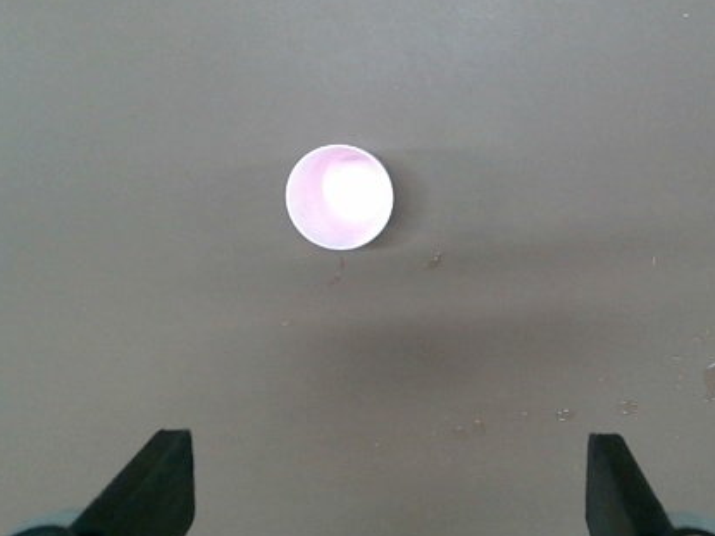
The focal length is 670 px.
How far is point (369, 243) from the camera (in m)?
0.565
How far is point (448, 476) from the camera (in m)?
0.590
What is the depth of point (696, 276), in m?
0.563
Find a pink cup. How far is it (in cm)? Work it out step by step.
Pixel: (336, 188)
Opposite edges: (286, 197), (393, 197)
Size in the image = 393 - 286 = 107 px
True size: about 8.5 cm
Depth = focal length * true size / size in the image = 670 * 8.5 / 107 = 53.2 cm
